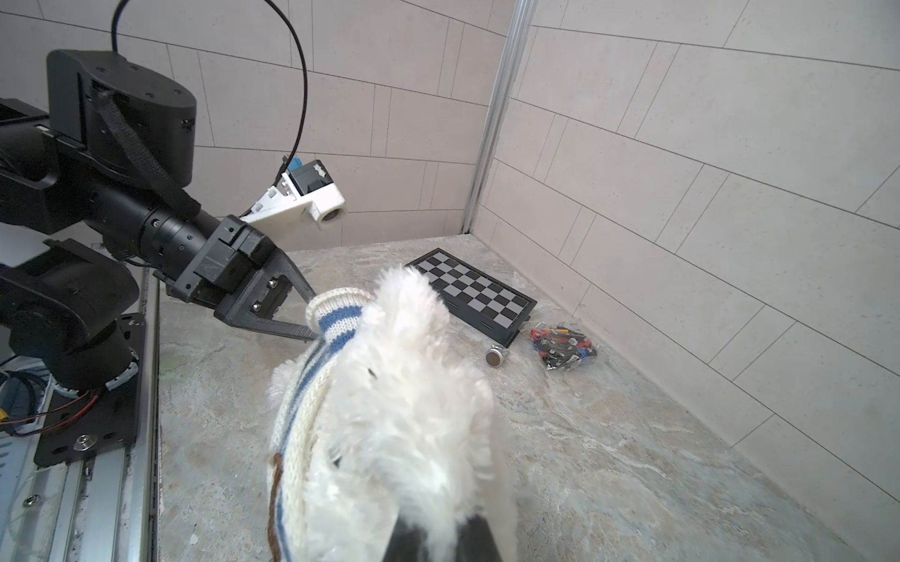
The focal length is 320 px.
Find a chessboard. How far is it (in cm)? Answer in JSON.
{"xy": [485, 303], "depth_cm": 59.5}
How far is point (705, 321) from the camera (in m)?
0.529
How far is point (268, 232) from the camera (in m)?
0.275
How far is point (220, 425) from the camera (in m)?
0.364
